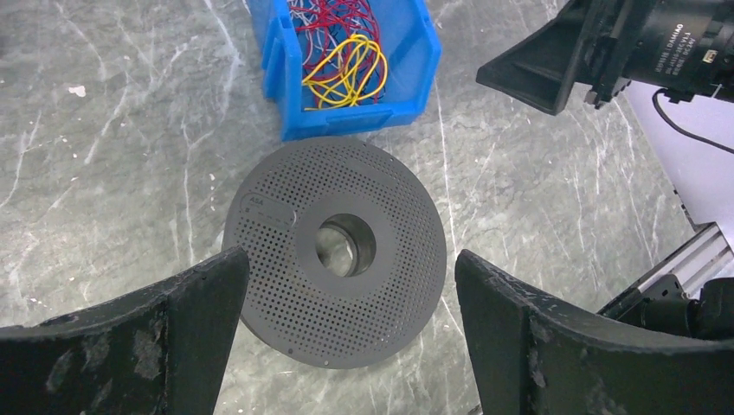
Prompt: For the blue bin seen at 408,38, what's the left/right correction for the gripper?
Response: Right 4.7 centimeters.

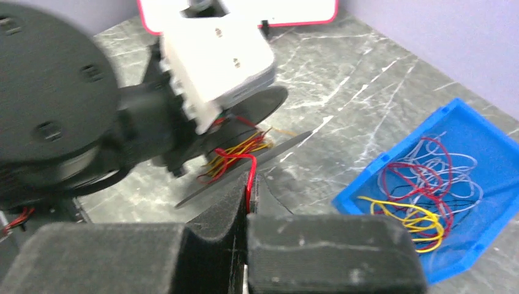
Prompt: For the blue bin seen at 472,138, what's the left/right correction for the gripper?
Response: Right 32.4 centimeters.

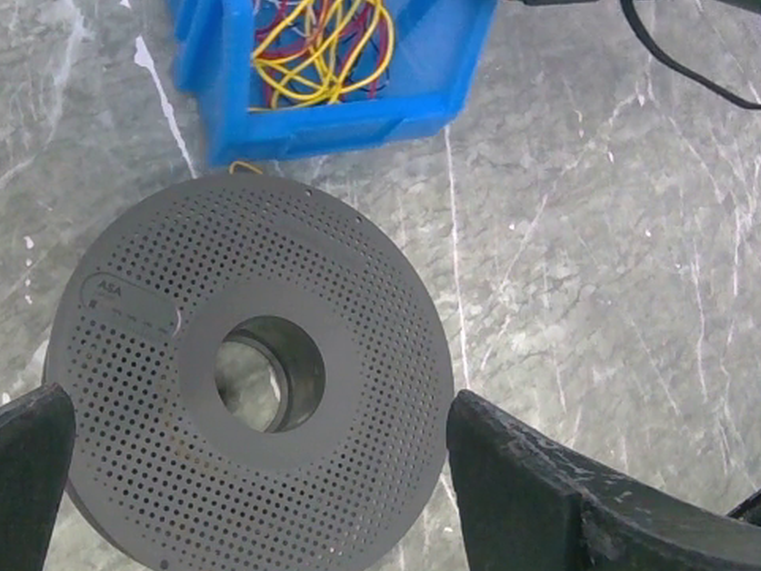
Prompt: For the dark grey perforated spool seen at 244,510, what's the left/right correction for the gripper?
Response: Left 1.3 centimeters.

